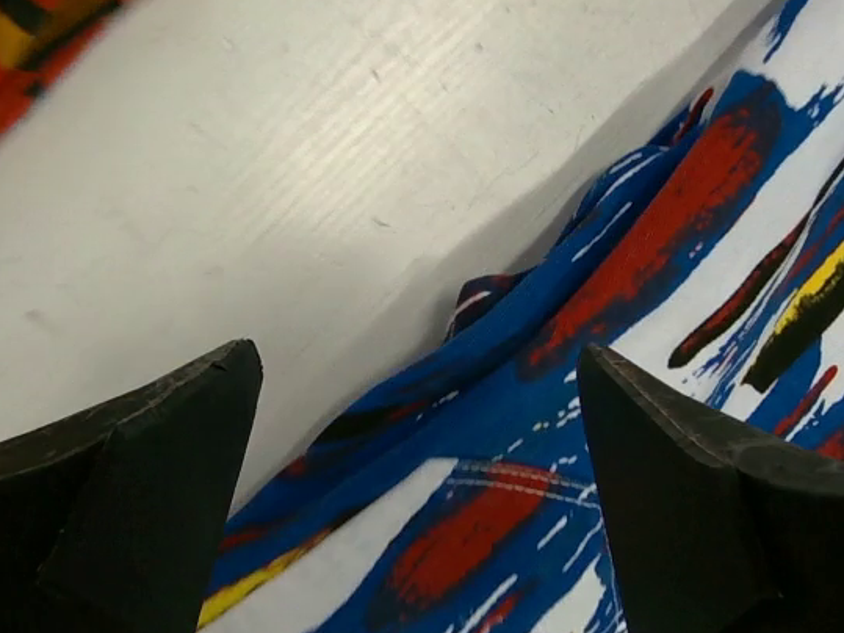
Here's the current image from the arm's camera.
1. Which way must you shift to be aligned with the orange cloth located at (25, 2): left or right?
Left.
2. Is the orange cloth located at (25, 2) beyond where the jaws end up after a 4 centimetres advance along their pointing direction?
Yes.
